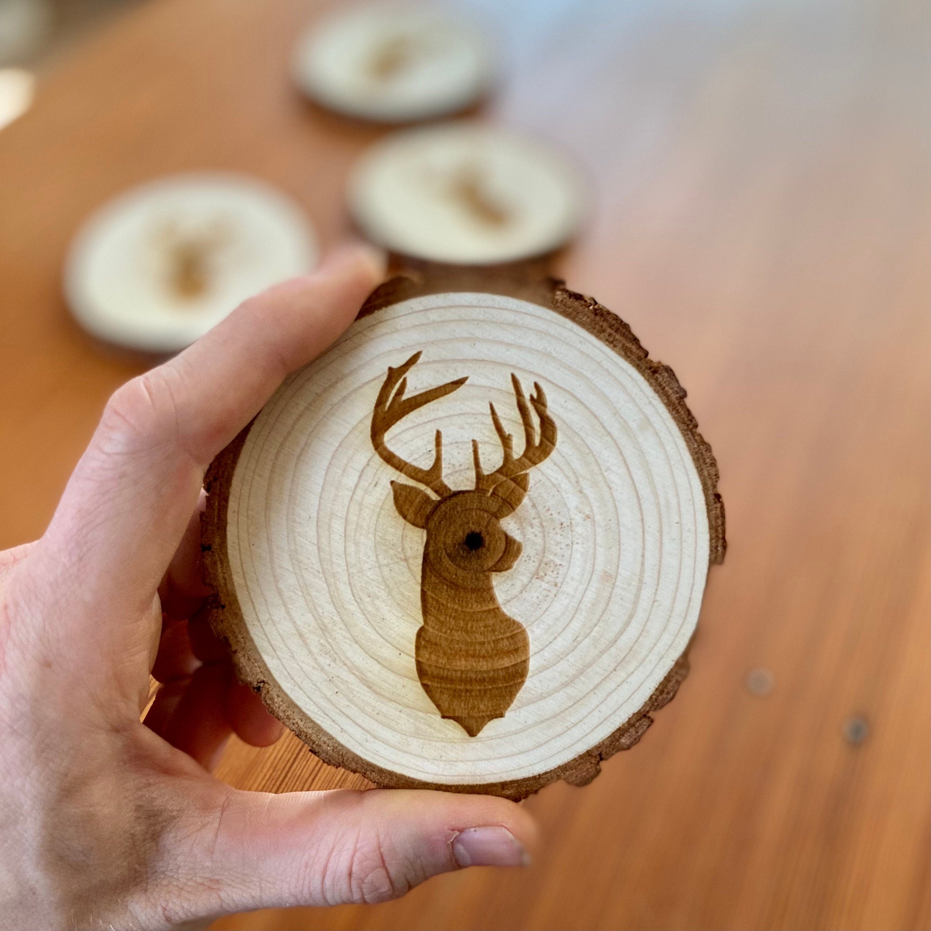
From this vantage point, how far off is the deer silhouette engraving at pixel (464,556)? (in millimeters) -> roughly 232 mm
Is the separation between pixel (89,491) and the camera under 500 mm? (Y/N) -> Y
What's the camera's distance to pixel (135,433)? (in millimeters) -> roughly 220 mm
camera to pixel (265,314) distance pls
(in millimeters) -> roughly 231 mm
